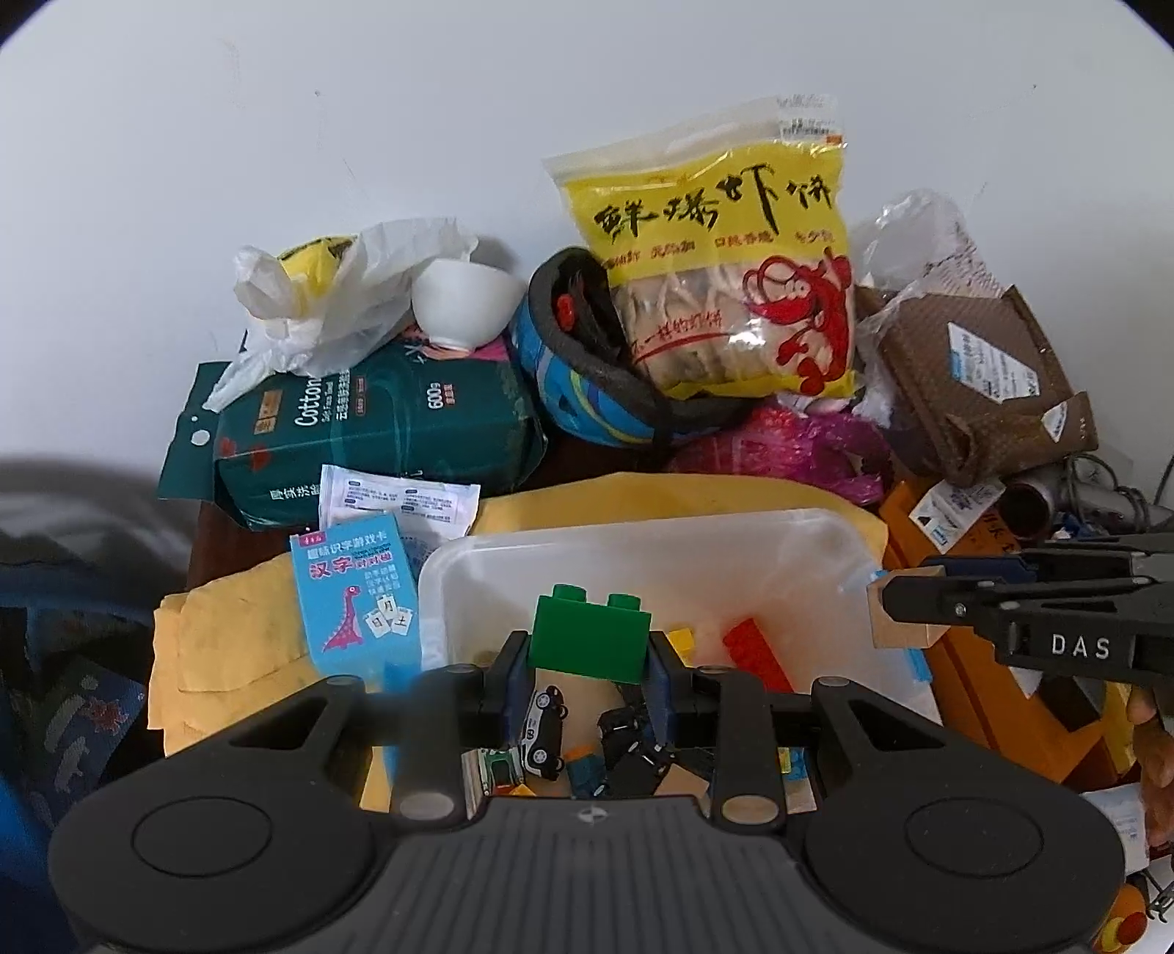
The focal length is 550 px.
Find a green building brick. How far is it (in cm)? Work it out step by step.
Location: (589, 637)
Endpoints: (533, 624), (647, 643)
Apparent span = √((647 - 533)² + (643 - 624)²) = 116 px
Real span ≈ 2.9 cm
Depth = focal length · real span / apparent span = 550 · 2.9 / 116 = 13.8 cm
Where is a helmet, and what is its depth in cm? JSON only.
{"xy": [602, 390], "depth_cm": 41.8}
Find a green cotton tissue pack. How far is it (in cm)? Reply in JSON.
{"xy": [382, 434], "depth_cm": 38.9}
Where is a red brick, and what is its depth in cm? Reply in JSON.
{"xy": [756, 652], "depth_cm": 39.4}
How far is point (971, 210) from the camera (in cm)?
51.2
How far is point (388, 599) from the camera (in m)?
0.330
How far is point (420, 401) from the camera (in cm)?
41.1
